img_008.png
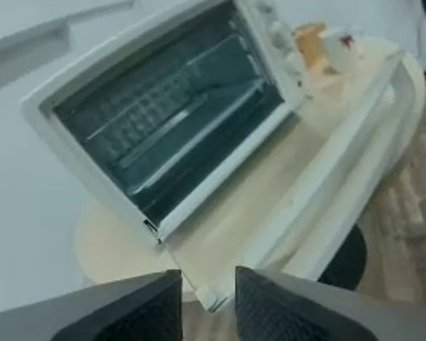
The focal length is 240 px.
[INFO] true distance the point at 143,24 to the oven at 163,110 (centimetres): 29.4
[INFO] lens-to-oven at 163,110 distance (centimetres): 54.9
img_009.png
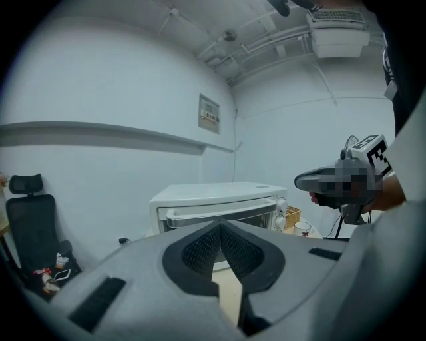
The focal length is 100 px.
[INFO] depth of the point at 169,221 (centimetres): 16.9
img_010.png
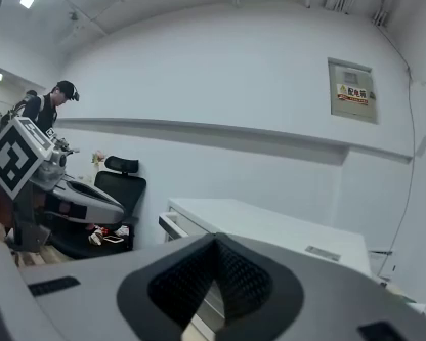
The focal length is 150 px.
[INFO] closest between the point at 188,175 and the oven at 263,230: oven at 263,230
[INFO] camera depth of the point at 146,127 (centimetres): 155.8
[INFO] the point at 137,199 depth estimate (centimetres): 142.5
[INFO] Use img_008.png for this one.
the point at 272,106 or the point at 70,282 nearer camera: point at 272,106
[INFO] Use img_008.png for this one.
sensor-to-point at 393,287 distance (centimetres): 71.3
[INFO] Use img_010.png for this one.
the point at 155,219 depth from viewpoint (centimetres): 149.6
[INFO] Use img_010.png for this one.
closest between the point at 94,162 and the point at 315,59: point at 315,59
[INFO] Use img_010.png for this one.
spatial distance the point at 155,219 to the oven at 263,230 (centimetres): 145.7
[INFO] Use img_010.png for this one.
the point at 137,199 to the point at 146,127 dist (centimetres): 76.2
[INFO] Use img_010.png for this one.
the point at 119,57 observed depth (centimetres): 163.9
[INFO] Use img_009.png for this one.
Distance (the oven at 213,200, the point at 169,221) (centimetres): 10.9
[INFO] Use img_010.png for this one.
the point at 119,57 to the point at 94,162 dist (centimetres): 150.5
